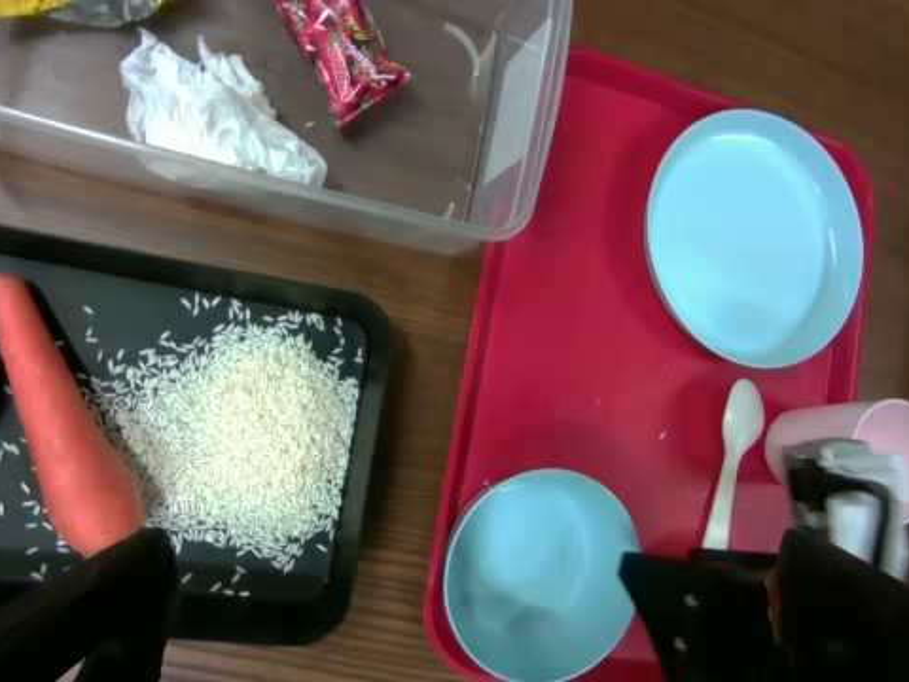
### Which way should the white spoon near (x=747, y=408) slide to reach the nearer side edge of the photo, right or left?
right

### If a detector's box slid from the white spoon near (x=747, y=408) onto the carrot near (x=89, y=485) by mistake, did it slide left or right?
left

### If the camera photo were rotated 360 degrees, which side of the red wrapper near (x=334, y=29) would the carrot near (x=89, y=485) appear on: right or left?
left

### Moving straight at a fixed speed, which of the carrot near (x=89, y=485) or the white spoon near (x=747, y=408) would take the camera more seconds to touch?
the white spoon

